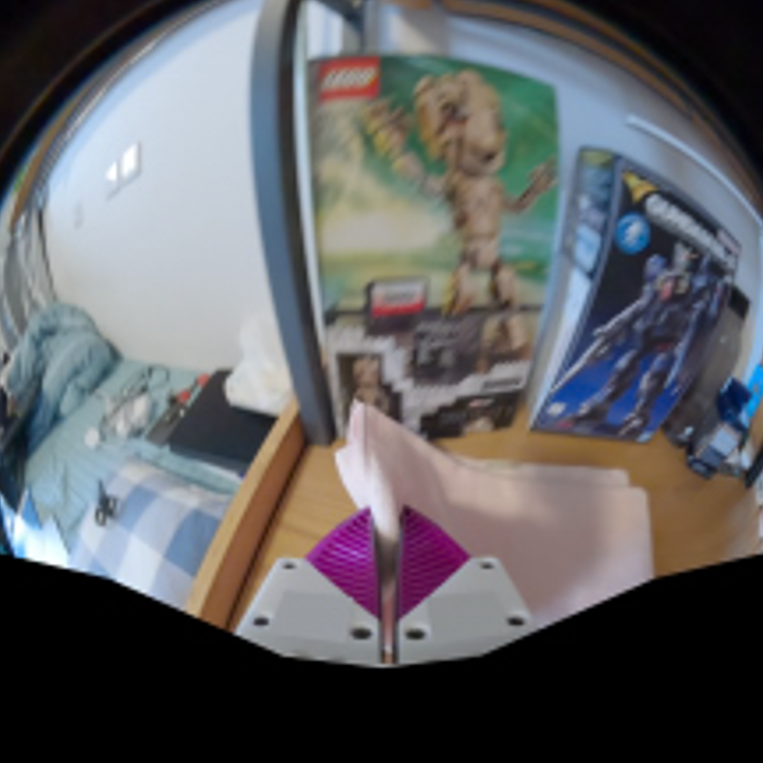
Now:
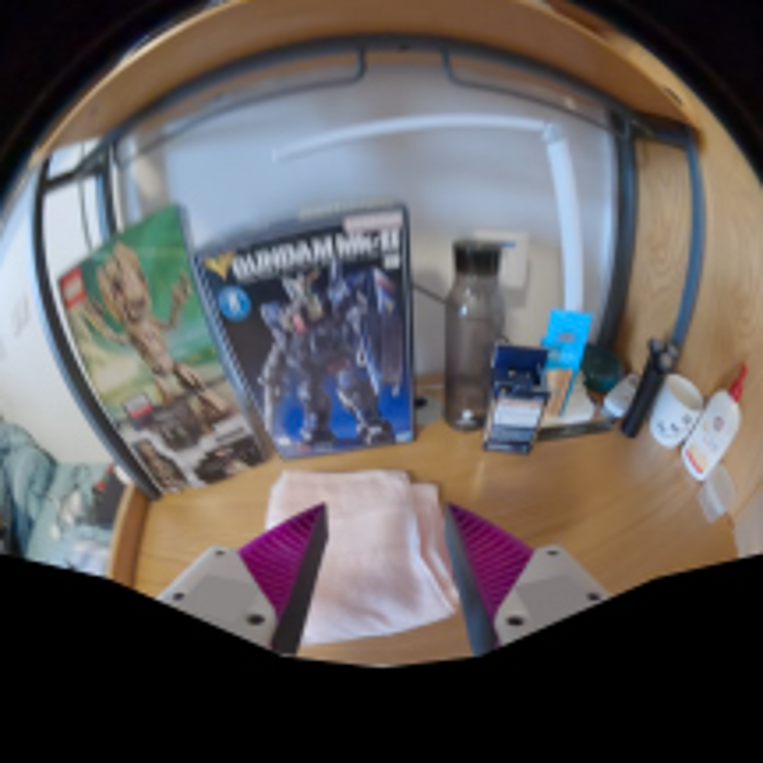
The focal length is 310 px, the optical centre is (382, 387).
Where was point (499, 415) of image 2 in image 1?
[716, 438]
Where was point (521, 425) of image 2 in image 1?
[721, 452]
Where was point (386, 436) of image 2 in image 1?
[636, 431]
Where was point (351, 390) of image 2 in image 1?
[654, 375]
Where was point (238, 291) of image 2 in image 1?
[643, 224]
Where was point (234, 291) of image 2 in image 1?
[640, 222]
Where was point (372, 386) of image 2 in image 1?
[667, 378]
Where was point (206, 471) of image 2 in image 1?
[437, 422]
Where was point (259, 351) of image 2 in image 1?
[620, 298]
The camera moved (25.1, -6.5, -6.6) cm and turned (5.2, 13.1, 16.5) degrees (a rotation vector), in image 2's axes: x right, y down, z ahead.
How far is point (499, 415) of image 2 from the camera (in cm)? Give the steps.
Match in image 1: (716, 438)
Lens distortion: too large to triangulate
Estimated depth ≈ 35.5 cm
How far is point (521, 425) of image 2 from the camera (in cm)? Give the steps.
Match in image 1: (721, 452)
Lens distortion: too large to triangulate
Estimated depth ≈ 35.9 cm
